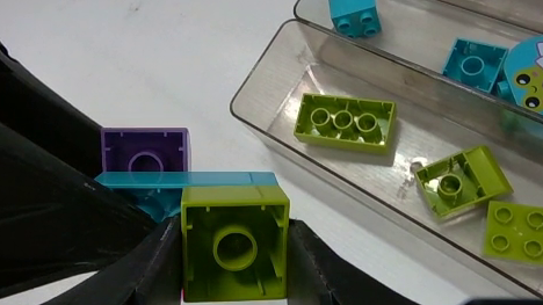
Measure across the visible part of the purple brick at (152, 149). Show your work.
Physical size ≈ 3.1 cm
Opposite edges: (102, 149), (188, 149)
Apparent size = 188 − 102 = 86 px
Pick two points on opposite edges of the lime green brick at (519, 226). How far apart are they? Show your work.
Physical size ≈ 3.0 cm
Opposite edges: (515, 259), (523, 205)
Apparent size = √((523 − 515)² + (259 − 205)²) = 55 px
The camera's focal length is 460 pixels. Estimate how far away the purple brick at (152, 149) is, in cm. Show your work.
Distance from the camera = focal length × physical size ÷ apparent size = 460 × 3.1 ÷ 86 = 16.6 cm
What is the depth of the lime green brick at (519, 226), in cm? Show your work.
Distance from the camera = focal length × physical size ÷ apparent size = 460 × 3.0 ÷ 55 = 25.1 cm
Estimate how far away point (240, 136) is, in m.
0.365
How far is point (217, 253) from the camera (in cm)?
13.5
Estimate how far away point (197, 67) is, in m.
0.402
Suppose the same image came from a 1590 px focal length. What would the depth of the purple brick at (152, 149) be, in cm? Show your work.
Distance from the camera = focal length × physical size ÷ apparent size = 1590 × 3.1 ÷ 86 = 57.3 cm
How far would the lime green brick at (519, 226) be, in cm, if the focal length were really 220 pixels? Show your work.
Distance from the camera = focal length × physical size ÷ apparent size = 220 × 3.0 ÷ 55 = 12.0 cm
